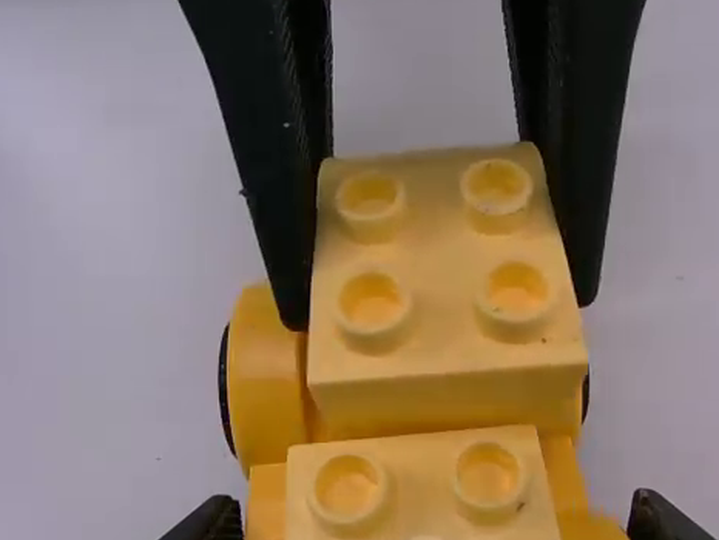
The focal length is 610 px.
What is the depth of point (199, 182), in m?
0.169
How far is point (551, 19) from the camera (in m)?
0.073
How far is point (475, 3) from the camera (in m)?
0.226
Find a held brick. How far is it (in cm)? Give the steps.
Location: (446, 286)
Edge pixels: (312, 292), (573, 289)
Size in the image = √((573 - 312)² + (292 - 289)²) = 261 px
Real size ≈ 3.4 cm
Depth = focal length × real size / size in the image = 610 × 3.4 / 261 = 7.9 cm
